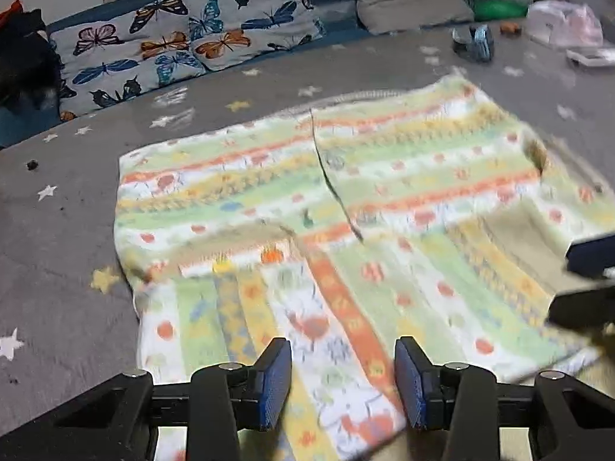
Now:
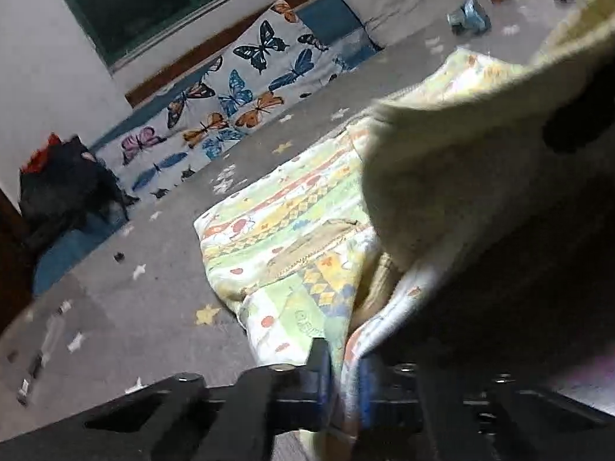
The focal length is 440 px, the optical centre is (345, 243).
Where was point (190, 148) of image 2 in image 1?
[143, 59]
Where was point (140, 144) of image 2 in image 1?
[96, 38]
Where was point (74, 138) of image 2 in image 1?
[36, 11]
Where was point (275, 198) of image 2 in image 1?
[213, 163]
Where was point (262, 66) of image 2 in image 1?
[243, 2]
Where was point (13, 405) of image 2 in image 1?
out of view
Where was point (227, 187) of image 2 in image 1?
[167, 125]
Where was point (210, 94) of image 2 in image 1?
[183, 12]
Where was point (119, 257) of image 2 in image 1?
[32, 166]
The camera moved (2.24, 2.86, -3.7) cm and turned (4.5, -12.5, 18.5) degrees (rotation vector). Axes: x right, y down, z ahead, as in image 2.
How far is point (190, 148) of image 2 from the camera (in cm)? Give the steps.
In image 1: (143, 59)
Lens distortion: too large to triangulate
Depth by eye ≈ 171.1 cm
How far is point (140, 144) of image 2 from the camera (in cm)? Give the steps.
In image 1: (96, 38)
Lens distortion: too large to triangulate
Depth by eye ≈ 171.0 cm
